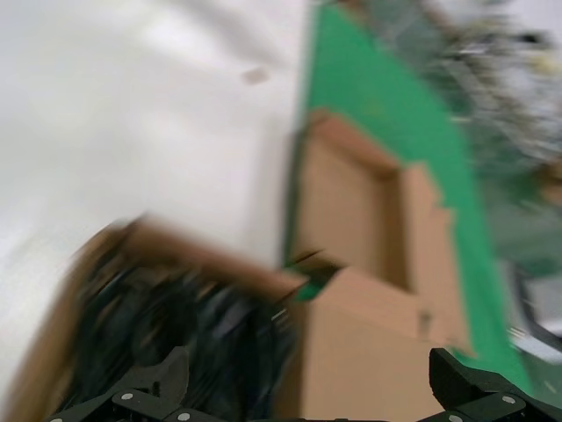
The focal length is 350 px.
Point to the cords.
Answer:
[176, 321]

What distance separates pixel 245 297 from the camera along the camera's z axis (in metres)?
0.326

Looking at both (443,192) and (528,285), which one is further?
(528,285)

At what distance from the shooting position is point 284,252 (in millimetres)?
425

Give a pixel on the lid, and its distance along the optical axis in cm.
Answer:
(369, 352), 37.4 cm

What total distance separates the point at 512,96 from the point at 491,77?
0.366 meters

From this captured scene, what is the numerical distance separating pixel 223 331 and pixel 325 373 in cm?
11.2

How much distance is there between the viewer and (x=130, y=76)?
401 millimetres

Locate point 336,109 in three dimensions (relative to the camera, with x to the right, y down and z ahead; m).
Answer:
(0.102, -0.196, 0.650)

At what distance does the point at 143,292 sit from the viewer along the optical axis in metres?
0.287

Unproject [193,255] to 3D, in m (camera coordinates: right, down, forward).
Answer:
(-0.078, 0.037, 0.302)

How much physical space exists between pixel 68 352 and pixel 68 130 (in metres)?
0.206

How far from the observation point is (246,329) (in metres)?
0.312

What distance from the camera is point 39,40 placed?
0.353 meters

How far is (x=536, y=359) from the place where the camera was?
2501 mm

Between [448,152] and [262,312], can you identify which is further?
[448,152]

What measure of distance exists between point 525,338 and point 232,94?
231.1 centimetres

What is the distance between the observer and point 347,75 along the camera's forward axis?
0.737 meters

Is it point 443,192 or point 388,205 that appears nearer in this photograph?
point 388,205
